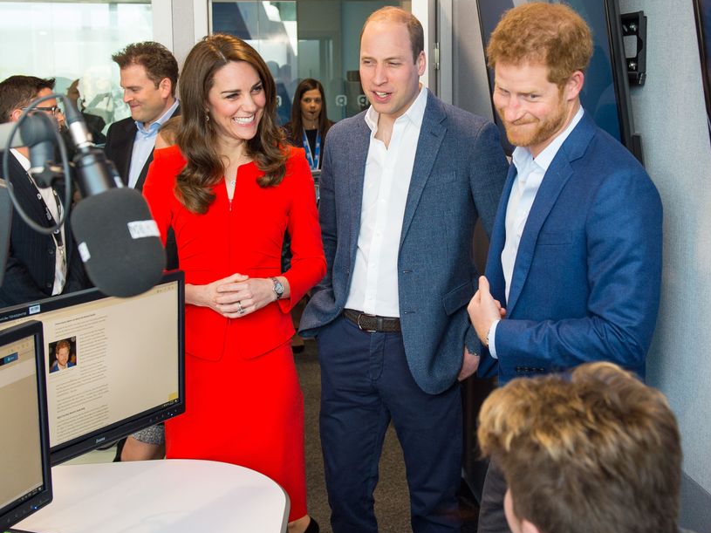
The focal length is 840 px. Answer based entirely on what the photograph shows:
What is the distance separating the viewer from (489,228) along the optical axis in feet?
7.56

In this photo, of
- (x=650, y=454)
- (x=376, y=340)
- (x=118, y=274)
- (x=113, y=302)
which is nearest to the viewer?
(x=118, y=274)

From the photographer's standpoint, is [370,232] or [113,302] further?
[370,232]

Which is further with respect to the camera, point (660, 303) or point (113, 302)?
point (660, 303)

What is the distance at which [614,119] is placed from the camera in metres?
2.11

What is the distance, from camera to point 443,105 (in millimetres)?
2438

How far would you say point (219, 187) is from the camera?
7.44 ft

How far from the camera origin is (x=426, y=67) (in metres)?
2.51

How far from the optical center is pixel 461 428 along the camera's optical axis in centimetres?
250

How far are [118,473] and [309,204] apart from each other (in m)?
0.91

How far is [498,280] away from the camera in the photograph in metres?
2.09

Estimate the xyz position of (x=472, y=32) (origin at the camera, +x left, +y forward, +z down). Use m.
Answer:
(-0.56, 4.06, -1.12)

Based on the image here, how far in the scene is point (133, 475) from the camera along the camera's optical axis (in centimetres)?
187

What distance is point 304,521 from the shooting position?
8.90 ft

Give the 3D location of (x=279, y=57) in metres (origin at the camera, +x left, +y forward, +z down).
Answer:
(0.45, 4.95, -1.23)

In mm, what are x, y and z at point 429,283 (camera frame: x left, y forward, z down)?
(-204, 2327, 48)

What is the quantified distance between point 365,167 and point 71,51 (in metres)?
2.46

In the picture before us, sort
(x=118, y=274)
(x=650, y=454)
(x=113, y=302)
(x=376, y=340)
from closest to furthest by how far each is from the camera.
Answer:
(x=118, y=274), (x=650, y=454), (x=113, y=302), (x=376, y=340)

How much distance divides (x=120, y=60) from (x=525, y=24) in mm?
2407

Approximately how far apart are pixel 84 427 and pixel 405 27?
1.38 metres

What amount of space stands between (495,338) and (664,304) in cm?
49

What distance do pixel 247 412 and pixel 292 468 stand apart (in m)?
0.23
